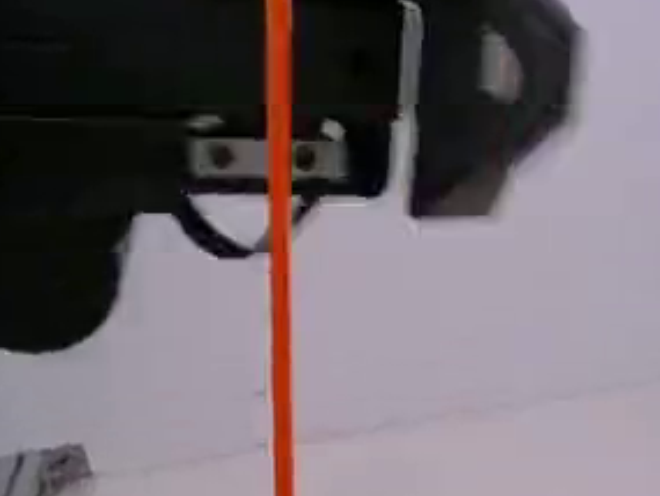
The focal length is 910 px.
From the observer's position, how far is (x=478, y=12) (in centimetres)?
17.3

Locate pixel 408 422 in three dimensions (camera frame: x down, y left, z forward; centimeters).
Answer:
(17.3, -7.7, 89.0)

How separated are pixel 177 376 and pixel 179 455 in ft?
0.278

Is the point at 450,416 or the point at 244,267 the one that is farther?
the point at 450,416

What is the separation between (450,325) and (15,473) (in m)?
0.431

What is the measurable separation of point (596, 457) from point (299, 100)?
0.673 m

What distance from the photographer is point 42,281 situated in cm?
27.6

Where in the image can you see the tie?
(279, 237)

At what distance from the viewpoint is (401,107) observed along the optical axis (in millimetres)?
225

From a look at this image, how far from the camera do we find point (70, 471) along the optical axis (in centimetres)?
85.1

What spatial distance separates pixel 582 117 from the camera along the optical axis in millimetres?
819

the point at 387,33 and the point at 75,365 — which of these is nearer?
the point at 387,33

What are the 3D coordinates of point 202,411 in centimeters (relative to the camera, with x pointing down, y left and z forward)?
(15.7, 12.3, 86.1)

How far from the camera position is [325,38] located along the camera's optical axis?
0.211 m

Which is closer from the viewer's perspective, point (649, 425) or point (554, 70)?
point (554, 70)

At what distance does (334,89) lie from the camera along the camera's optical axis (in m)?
0.216

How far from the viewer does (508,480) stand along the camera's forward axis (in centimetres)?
78.2

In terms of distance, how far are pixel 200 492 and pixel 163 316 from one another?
0.166 meters
